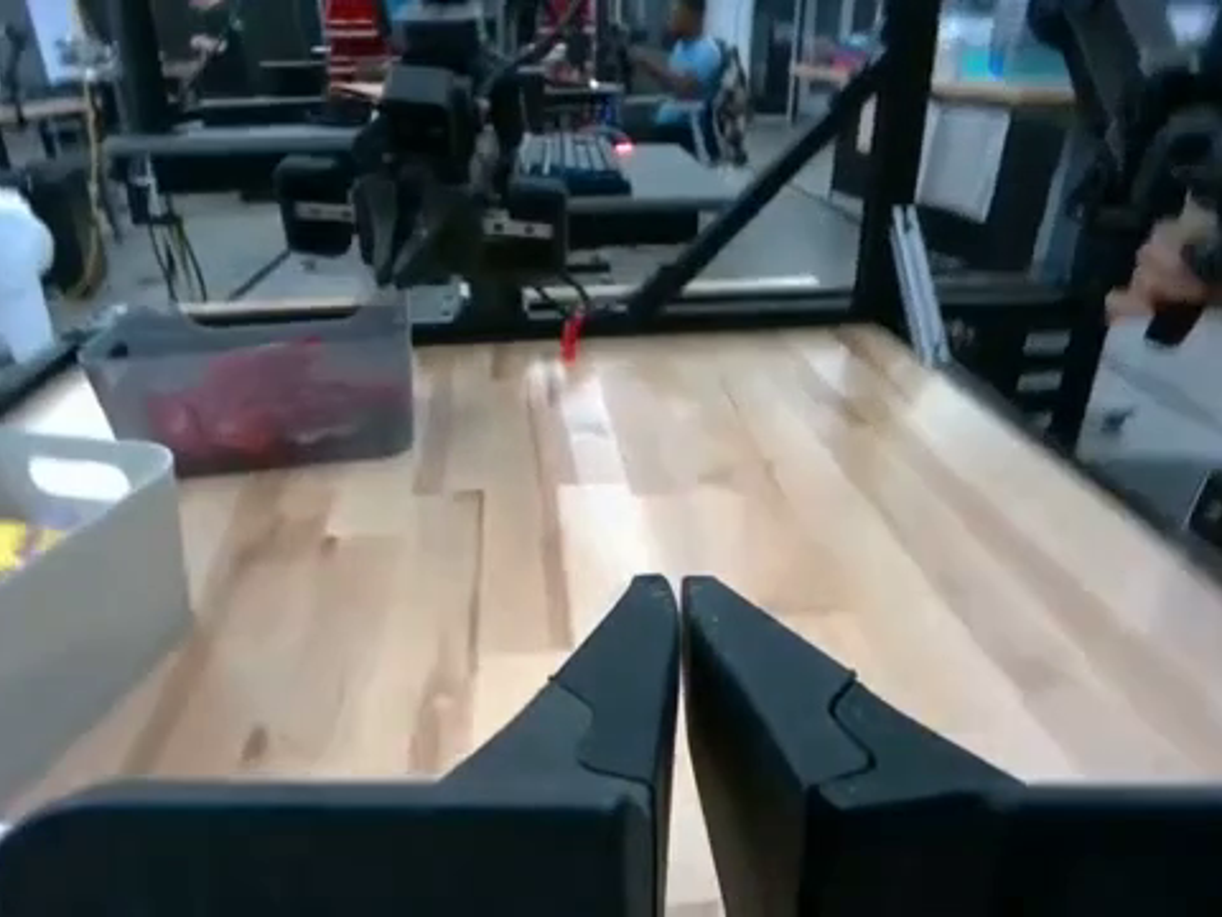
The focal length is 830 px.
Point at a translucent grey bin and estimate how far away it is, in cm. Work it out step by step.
Pixel: (362, 421)
Opposite edges: (97, 399), (409, 373)
Size in pixels = sqrt((409 - 97)**2 + (399 - 373)**2) = 313 px
Real size ~ 18.2 cm
Distance = focal length * real size / size in pixels = 830 * 18.2 / 313 = 48.3 cm
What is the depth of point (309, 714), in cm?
33.2
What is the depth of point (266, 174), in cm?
103.4
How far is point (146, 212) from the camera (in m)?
1.06
